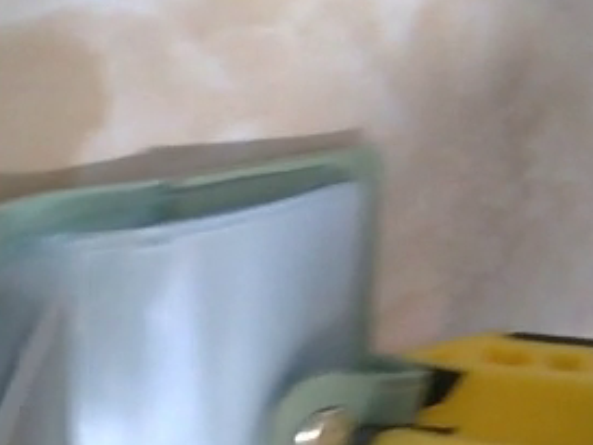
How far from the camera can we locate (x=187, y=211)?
0.127 metres

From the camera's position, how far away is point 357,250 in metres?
0.171

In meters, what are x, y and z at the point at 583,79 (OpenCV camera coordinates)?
(0.077, -0.038, 0.259)

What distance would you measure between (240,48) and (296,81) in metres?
0.016

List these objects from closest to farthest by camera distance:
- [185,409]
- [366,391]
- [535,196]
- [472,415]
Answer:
[185,409], [366,391], [472,415], [535,196]

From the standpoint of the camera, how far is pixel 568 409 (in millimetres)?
178

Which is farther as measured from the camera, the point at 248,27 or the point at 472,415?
the point at 472,415

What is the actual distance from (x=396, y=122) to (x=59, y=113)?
8.6 centimetres

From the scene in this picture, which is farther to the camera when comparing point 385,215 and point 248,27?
point 385,215

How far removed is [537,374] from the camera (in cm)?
17.7

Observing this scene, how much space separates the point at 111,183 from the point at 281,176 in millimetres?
38

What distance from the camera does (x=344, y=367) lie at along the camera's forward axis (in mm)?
174

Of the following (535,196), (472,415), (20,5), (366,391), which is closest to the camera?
(20,5)

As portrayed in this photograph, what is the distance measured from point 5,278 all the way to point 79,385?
0.020 meters

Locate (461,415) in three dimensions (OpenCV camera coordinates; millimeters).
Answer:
(33, 39, 178)

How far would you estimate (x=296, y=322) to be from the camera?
153 millimetres

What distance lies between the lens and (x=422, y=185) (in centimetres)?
19.2

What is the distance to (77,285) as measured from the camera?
108mm

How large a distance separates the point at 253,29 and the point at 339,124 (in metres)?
0.031

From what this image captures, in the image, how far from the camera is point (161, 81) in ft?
0.398

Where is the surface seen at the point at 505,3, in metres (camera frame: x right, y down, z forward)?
(0.045, -0.048, 0.208)

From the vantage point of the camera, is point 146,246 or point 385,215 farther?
point 385,215

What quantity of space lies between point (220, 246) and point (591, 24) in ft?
0.538
